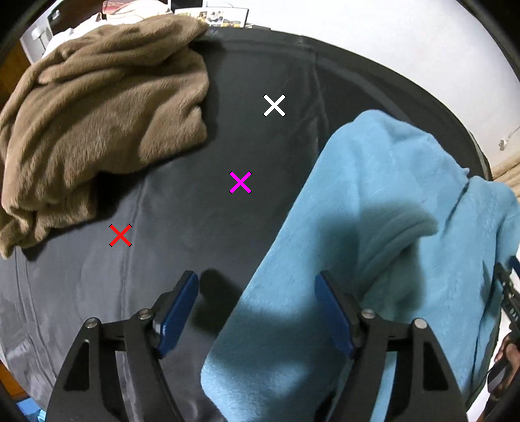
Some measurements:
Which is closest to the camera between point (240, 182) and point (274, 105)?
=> point (240, 182)
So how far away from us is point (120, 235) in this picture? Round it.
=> 6 in
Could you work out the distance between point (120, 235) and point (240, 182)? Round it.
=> 5 in
